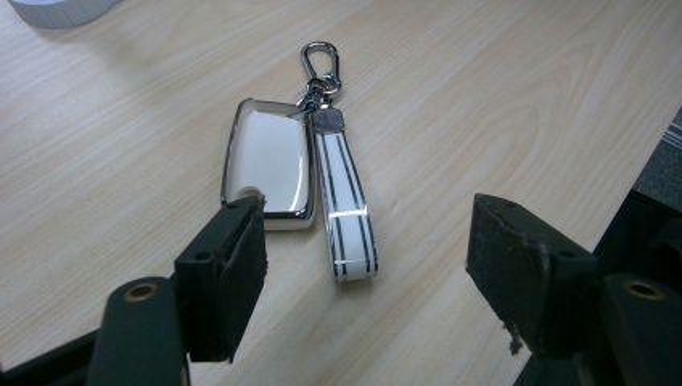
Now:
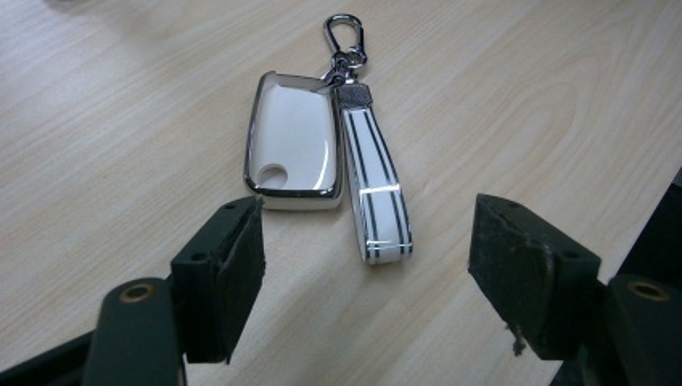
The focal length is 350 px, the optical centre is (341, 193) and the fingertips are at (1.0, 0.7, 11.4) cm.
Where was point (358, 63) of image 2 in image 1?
[333, 88]
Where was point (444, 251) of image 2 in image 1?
[411, 268]
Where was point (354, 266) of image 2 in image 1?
[325, 283]
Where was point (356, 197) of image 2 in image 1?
[326, 218]
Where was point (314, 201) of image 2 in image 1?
[288, 222]
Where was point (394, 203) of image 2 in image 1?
[361, 225]
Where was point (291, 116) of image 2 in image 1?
[267, 141]
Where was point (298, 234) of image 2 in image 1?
[273, 253]
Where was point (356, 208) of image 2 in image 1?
[327, 228]
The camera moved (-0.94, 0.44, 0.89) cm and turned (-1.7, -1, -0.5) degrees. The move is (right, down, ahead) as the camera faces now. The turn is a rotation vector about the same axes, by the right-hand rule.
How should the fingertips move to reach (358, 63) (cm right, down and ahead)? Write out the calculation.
Same point in image 1: (333, 88)
Lens distortion: small
With the camera's turn undone = (333, 88) rotated by (1.7, 1, 0.5) degrees = (340, 77)
Parallax in x = 340 - 358 = -18 px
Pixels from centre = 340 - 341 = -1 px
Depth = (focal length * move right - pixels from centre * move ahead) / parallax = (350 * (-0.94) - (-1) * 0.89) / (-18) = (-329 - (-0.89)) / (-18) = -328.11 / (-18) = 18.2 cm
Right of the camera = (x - centre x) * depth / focal length = (358 - 341) * 18.2 / 350 = 0.9 cm
Down from the camera = (y - centre y) * depth / focal length = (63 - 193) * 18.2 / 350 = -6.8 cm
From the fingertips = (right, down, depth) - fingertips = (0.9, -6.8, 18.2) - (1.0, 0.7, 11.4) = (-0.1, -7.5, 6.8) cm
Would the fingertips close on that exact spot? no
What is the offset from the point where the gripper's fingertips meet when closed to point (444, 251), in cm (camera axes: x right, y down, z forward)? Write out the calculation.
Same point in image 1: (411, 268)
Lens distortion: small
With the camera's turn undone = (411, 268) rotated by (1.7, 1, 0.5) degrees = (416, 258)
Parallax in x = 416 - 444 = -28 px
Pixels from centre = 416 - 341 = 75 px
Depth = (focal length * move right - pixels from centre * move ahead) / parallax = (350 * (-0.94) - 75 * 0.89) / (-28) = (-329 - 66.75) / (-28) = -395.75 / (-28) = 14.1 cm
Right of the camera = (x - centre x) * depth / focal length = (444 - 341) * 14.1 / 350 = 4.1 cm
Down from the camera = (y - centre y) * depth / focal length = (251 - 193) * 14.1 / 350 = 2.3 cm
From the fingertips = (right, down, depth) - fingertips = (4.1, 2.3, 14.1) - (1.0, 0.7, 11.4) = (3.1, 1.6, 2.7) cm
Would the fingertips close on that exact spot? no
